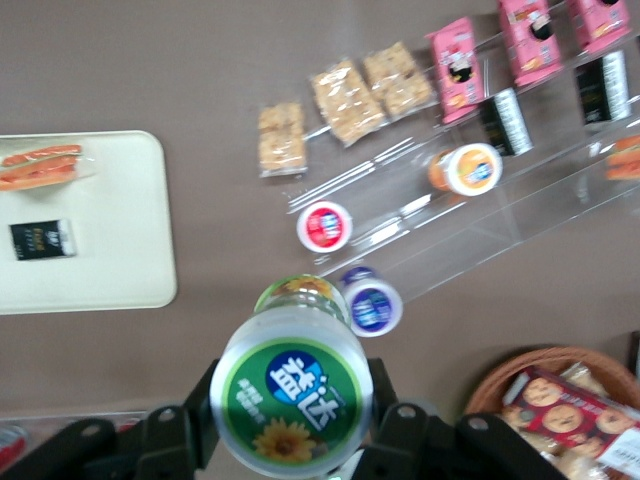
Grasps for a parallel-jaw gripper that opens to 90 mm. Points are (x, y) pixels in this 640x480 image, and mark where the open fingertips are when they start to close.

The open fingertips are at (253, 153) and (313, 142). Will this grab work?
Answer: Yes

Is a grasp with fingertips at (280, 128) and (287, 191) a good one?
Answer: No

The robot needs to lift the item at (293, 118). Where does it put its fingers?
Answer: [[254, 141], [311, 137]]

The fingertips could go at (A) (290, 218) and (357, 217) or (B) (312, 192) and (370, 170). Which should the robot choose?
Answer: A

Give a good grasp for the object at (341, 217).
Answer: [[291, 231], [356, 216]]

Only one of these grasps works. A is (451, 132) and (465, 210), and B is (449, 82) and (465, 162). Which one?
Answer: A

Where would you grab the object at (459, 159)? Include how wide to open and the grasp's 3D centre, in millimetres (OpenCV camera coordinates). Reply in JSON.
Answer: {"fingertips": [[463, 137], [464, 203]], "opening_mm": 75, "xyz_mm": [160, -80, 442]}

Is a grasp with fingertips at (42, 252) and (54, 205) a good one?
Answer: No

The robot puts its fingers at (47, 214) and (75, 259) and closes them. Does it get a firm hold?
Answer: Yes

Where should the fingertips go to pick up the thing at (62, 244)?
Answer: [[43, 213], [52, 263]]

